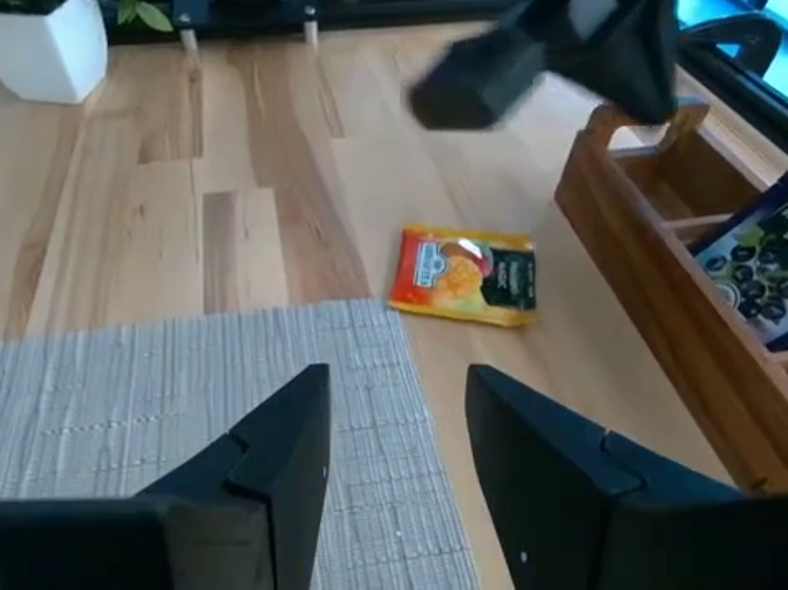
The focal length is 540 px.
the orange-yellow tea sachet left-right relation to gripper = Right.
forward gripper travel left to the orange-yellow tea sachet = 19 cm.
